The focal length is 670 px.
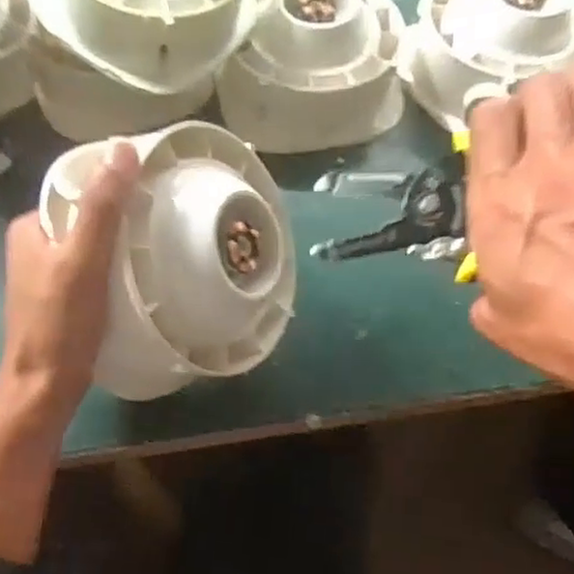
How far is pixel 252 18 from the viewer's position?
52.4 centimetres

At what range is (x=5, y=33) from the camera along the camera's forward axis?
46.1cm

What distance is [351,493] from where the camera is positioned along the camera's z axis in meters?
0.516

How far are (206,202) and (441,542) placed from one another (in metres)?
0.834

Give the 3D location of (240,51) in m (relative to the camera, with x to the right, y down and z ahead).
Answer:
(-0.037, -0.164, 0.509)

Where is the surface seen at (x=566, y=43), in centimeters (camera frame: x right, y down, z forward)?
(19.2, -16.6, 53.9)

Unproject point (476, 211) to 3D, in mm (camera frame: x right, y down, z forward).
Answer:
(73, -28, 286)

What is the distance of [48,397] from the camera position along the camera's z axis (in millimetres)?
306

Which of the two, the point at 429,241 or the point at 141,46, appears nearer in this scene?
the point at 429,241

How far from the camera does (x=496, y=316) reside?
0.934 feet

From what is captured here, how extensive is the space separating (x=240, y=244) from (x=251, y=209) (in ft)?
0.068

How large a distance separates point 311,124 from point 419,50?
0.350 ft

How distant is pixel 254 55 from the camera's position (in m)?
0.511

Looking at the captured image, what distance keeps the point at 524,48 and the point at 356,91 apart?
0.380 ft

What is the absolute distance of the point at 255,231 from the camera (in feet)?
1.155

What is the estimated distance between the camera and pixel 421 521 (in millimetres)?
1006

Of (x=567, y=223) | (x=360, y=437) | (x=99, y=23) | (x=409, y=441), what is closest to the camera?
(x=567, y=223)

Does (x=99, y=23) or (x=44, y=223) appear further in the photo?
(x=99, y=23)

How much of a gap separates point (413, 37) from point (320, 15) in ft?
0.304

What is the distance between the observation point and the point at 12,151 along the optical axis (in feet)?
1.659

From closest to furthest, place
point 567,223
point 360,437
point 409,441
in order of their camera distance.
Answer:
point 567,223, point 360,437, point 409,441

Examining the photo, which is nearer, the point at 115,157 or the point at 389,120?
the point at 115,157

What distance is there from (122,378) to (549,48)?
1.267 feet
